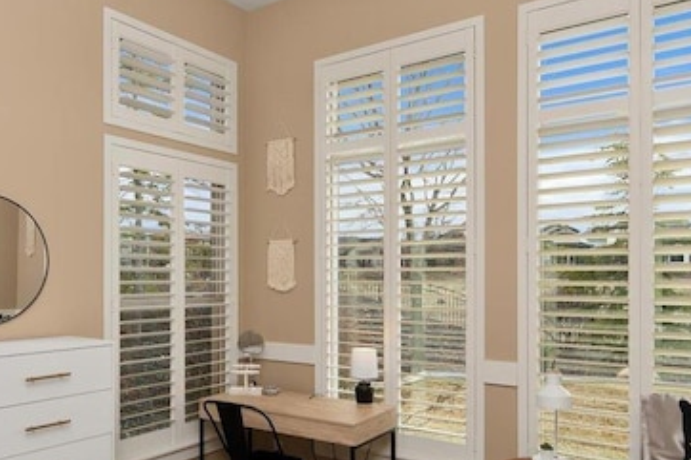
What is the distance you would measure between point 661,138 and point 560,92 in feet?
1.66

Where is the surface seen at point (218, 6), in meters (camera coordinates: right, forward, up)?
(-0.84, 3.97, 1.44)

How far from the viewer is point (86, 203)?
3015mm

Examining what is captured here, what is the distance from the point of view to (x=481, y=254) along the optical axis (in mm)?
3209

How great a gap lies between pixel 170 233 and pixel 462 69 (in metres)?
1.86

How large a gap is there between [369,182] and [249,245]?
96cm

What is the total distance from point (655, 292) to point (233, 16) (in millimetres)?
3015

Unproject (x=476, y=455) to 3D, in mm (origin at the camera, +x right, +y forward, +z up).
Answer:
(675, 3137, -1185)

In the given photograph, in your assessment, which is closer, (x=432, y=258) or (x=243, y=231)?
(x=432, y=258)

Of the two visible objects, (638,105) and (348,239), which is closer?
(638,105)

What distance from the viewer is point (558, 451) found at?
9.63 ft

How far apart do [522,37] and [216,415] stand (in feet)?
8.55

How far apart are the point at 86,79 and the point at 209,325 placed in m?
1.60

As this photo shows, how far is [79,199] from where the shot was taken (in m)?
2.98

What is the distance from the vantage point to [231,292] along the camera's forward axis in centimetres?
388

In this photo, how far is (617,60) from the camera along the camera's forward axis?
299cm

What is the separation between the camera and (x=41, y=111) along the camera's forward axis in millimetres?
2829

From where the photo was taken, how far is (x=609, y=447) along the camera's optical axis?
9.28 feet

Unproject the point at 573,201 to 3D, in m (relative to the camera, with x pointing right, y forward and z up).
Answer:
(1.07, 3.01, 0.12)

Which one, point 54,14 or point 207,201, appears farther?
point 207,201

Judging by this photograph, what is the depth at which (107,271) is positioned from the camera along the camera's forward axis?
308 cm
